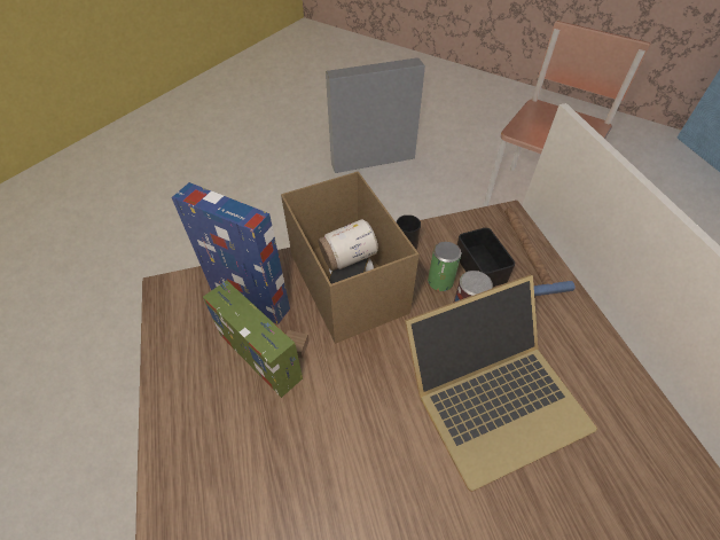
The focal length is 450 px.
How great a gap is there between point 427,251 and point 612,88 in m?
1.599

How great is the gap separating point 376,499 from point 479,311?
418mm

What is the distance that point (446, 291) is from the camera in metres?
1.144

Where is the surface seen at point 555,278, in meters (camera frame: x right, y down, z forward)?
(0.508, 0.021, 1.171)

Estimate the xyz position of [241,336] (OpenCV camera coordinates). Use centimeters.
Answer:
(-23.5, 13.2, 89.0)

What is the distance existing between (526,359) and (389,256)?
39.1 centimetres

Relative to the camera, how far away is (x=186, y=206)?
889 millimetres

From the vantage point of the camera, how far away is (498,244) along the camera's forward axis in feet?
3.834

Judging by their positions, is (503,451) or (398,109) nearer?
(503,451)

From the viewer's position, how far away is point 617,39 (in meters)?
2.014

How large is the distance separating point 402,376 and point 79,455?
55.91 inches

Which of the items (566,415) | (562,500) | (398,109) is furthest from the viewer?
(398,109)

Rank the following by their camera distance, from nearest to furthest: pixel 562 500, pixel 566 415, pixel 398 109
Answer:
pixel 562 500, pixel 566 415, pixel 398 109

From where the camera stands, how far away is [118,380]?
188.2 cm

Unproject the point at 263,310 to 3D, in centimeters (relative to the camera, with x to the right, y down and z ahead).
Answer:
(-22.9, 9.5, 106.3)

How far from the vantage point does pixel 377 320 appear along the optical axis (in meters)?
1.057

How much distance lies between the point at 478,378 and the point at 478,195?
71.44 inches

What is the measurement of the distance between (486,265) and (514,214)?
199 mm

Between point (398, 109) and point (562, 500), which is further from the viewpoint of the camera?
point (398, 109)

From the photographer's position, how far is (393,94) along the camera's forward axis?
96.22 inches

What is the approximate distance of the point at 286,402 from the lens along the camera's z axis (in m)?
0.958

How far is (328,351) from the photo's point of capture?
3.400ft

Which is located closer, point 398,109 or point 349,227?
point 349,227
